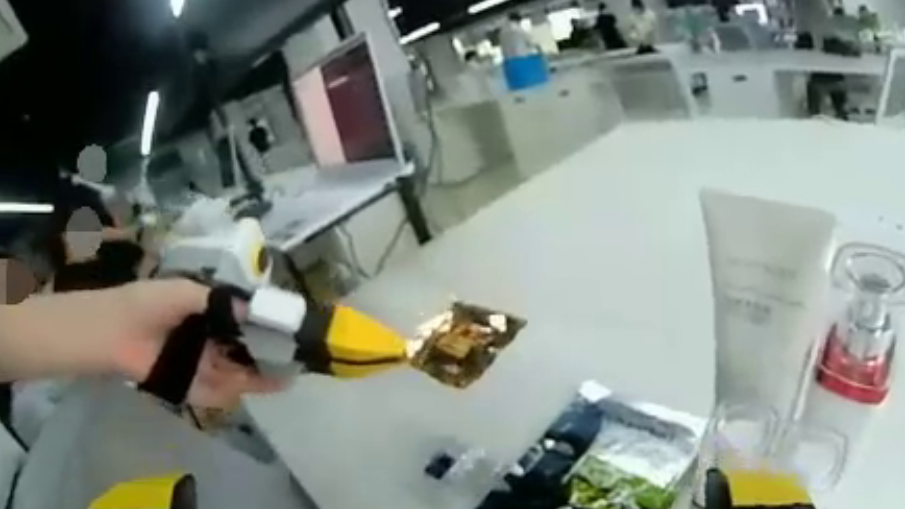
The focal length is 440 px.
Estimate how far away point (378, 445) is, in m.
0.36
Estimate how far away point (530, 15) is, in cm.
434.4
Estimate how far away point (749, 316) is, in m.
0.15
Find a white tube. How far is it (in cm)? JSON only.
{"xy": [770, 249], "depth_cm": 13.3}
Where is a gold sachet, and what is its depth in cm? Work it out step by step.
Location: (453, 349)
Opposite edges: (430, 375), (486, 310)
Size in the image = sqrt((486 - 430)^2 + (375 - 310)^2) = 86 px
Actual size ≈ 5.3 cm
Depth = focal length * actual size / size in the image = 440 * 5.3 / 86 = 27.1 cm
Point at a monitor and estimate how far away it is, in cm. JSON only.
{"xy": [338, 94], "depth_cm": 74.4}
